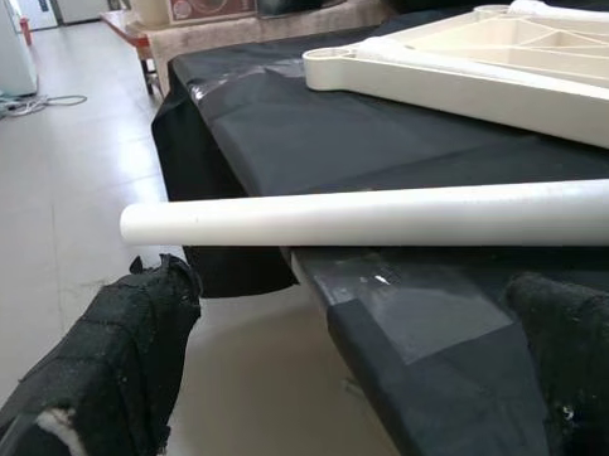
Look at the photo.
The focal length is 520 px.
Relative to the camera, point 370,180 sits at a depth of 34.8 cm.
Looking at point 488,105 and point 550,404, the camera sits closer to point 550,404.
The distance from the camera to point 334,88 is 53.7 cm.
Comparing how far point 603,129 and point 151,427 are from the camera, the nearer is point 151,427.
